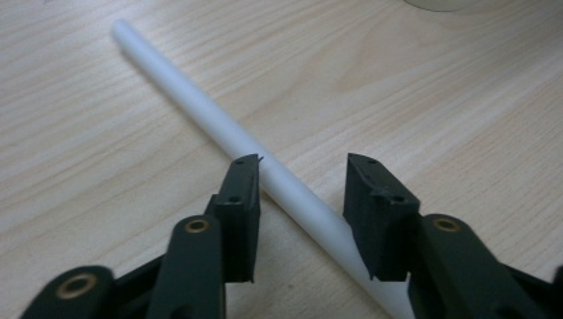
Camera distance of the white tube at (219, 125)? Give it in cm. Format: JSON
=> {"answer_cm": 12.0}
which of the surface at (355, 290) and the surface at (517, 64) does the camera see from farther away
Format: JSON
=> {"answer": "surface at (517, 64)"}
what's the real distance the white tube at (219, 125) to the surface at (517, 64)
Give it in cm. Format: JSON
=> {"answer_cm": 15.4}
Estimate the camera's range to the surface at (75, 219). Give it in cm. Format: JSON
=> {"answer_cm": 10.9}
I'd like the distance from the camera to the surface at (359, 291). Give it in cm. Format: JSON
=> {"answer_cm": 9.8}
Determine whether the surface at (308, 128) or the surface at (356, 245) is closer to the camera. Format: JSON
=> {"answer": "surface at (356, 245)"}
